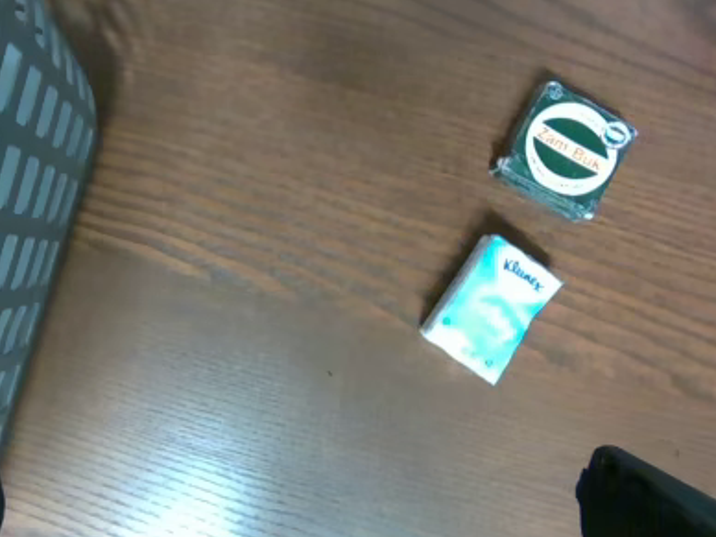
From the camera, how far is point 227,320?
37.4 centimetres

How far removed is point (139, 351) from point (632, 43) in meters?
0.374

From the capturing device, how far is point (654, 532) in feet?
0.256

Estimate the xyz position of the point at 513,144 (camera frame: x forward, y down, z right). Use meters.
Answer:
(0.374, -0.074, 0.092)

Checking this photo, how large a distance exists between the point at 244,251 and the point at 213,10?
0.525 ft

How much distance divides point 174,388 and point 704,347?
336 mm

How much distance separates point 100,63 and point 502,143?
0.872ft

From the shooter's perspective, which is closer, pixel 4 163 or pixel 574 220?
pixel 4 163

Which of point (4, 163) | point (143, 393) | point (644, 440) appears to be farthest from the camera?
point (644, 440)

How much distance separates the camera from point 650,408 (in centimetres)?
39.9

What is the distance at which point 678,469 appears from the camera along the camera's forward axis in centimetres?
40.0

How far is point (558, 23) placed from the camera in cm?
40.5

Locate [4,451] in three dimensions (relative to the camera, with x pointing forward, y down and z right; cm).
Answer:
(35.4, 11.6, -22.4)

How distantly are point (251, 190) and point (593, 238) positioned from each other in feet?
0.720

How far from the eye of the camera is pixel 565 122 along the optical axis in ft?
1.234

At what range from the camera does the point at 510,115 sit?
0.399 metres

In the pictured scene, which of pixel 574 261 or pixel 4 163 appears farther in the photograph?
pixel 574 261

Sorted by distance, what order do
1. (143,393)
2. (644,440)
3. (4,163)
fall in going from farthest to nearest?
(644,440) > (143,393) > (4,163)

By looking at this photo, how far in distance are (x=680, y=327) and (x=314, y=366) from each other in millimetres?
232

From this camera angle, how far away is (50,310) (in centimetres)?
36.3

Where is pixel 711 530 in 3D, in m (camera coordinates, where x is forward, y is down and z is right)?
(0.072, 0.029, 0.039)

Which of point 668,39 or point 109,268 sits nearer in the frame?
point 109,268

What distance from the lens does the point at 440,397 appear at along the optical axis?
386 mm
